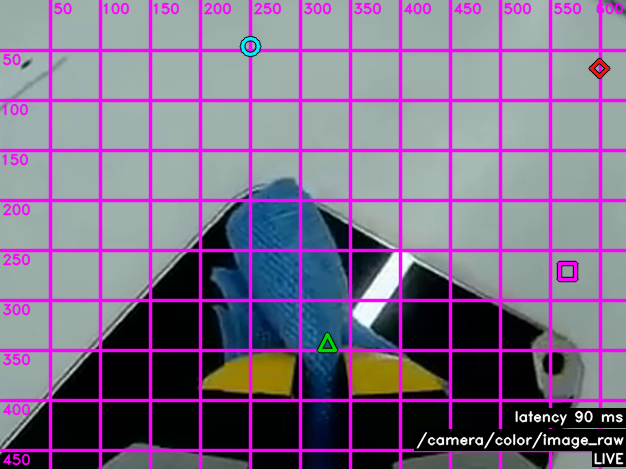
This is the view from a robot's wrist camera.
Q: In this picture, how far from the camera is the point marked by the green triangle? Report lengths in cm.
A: 10.8
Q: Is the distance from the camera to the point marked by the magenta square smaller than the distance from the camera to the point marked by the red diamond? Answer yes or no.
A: yes
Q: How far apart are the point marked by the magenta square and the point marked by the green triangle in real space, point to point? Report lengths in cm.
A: 11.6
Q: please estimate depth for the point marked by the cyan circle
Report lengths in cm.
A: 23.5
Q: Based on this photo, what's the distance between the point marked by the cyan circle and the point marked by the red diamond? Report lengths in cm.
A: 25.9
